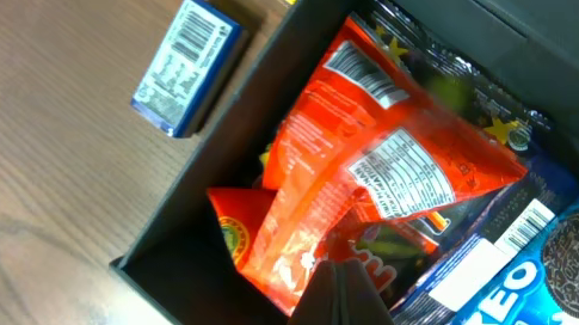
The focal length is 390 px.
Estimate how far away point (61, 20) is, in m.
0.264
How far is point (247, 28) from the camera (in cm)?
23.6
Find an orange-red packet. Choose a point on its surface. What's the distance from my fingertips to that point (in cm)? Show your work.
Where the fingertips would meet: pixel (333, 288), depth ≈ 9.5 cm
Orange-red packet: pixel (376, 155), depth ≈ 16.2 cm
Ahead = object depth − fingertip depth = 16.2 − 9.5 = 6.7 cm
Right of the fingertips ≈ 1.8 cm
Down from the fingertips ≈ -3.1 cm
Total distance = √(ahead² + right² + down²) = √(6.7² + 1.8² + (-3.1)²) = 7.6 cm
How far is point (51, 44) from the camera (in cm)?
26.7
